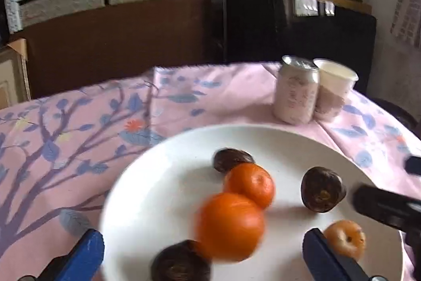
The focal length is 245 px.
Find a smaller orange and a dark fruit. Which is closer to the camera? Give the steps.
Smaller orange: pixel (250, 185), depth ≈ 19.2 cm
Dark fruit: pixel (180, 272), depth ≈ 14.9 cm
Comparison: 14.9 < 19.2
Closer to the camera: dark fruit
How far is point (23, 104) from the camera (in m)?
0.396
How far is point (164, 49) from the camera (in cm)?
94.5
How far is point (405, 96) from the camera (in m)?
1.044
